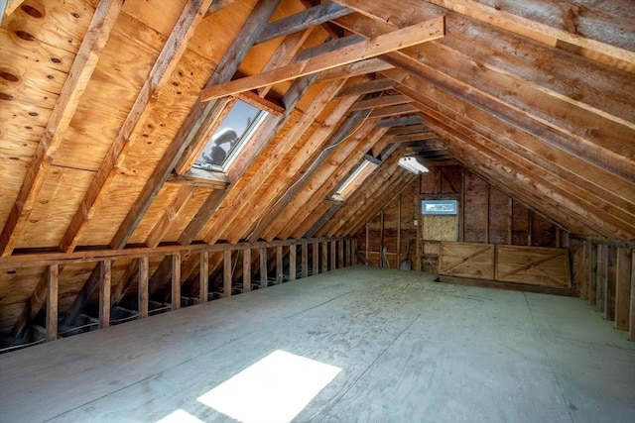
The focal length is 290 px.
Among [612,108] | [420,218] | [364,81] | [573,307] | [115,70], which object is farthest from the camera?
[420,218]

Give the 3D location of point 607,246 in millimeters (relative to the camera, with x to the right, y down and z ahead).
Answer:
(4026, 482, 4078)

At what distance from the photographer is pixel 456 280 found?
23.2 ft

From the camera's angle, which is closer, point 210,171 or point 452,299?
point 210,171

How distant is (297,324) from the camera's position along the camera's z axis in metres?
3.60

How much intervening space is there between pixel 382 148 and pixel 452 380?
4.08 m

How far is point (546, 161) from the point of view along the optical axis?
259 cm

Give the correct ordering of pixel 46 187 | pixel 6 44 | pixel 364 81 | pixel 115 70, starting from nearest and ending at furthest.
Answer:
pixel 6 44 → pixel 115 70 → pixel 46 187 → pixel 364 81

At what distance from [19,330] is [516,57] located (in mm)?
5485

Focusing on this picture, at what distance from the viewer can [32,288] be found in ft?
10.8

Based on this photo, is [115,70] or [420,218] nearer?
[115,70]

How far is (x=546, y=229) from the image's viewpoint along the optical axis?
6.54m

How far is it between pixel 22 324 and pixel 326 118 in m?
4.46

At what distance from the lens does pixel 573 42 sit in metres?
1.07

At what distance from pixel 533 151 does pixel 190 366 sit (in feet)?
11.0

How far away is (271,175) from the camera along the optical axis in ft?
13.7

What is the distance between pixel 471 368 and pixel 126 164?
3.60 meters

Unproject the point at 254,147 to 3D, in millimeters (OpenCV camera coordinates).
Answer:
(-716, -733, 3342)

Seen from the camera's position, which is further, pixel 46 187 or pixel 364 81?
pixel 364 81

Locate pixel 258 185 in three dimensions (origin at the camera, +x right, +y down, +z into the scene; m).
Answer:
(-0.78, -0.34, 3.87)

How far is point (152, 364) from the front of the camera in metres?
2.52

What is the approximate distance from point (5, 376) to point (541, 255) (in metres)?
8.32

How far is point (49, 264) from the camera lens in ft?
9.80
